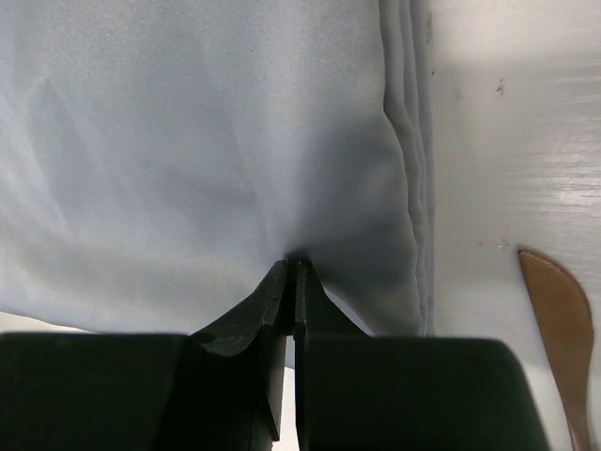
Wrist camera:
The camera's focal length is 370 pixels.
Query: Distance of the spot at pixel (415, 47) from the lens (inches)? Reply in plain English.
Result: The spot at pixel (415, 47) appears at a camera distance of 3.5 inches.
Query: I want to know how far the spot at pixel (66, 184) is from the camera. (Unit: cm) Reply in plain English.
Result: From the viewpoint of this photo, the spot at pixel (66, 184) is 18.1 centimeters away.
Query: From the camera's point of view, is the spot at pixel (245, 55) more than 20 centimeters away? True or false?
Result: false
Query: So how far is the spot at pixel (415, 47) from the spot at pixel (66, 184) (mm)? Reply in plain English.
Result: Measured in 3D, the distance from the spot at pixel (415, 47) to the spot at pixel (66, 184) is 175 millimeters.
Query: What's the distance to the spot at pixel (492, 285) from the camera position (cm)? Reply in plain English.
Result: Along the camera's viewing axis, the spot at pixel (492, 285) is 11.9 centimeters out.
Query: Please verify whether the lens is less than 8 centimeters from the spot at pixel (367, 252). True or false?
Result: false
